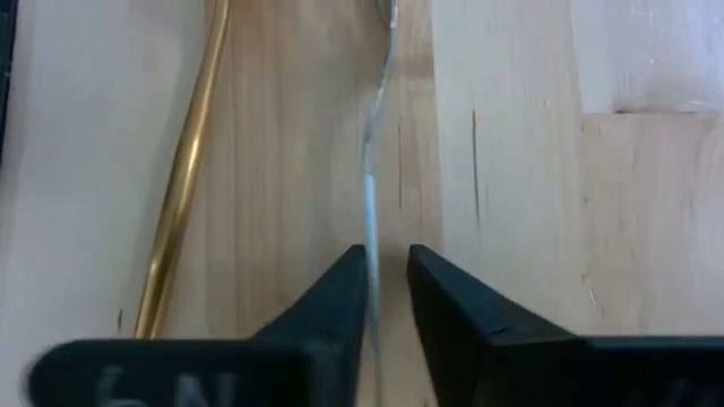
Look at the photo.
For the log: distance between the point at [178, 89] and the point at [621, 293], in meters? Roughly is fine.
roughly 0.15 m
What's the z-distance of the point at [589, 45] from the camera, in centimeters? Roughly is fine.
Depth: 11 cm.
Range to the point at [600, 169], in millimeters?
Close to 109 mm.
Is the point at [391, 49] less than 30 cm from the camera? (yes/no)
Yes
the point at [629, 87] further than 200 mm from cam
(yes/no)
No
